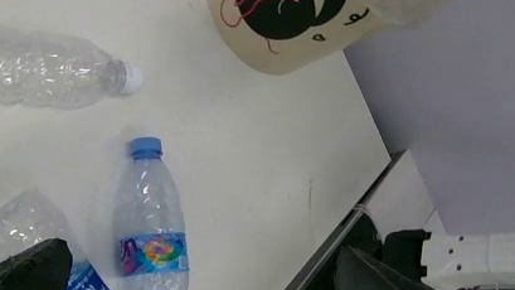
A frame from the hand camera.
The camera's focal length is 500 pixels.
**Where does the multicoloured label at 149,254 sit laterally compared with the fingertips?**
Left by 2.4 inches

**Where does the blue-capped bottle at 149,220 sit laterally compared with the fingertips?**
Left by 2.5 inches

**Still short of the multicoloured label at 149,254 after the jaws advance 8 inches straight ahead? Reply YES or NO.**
NO

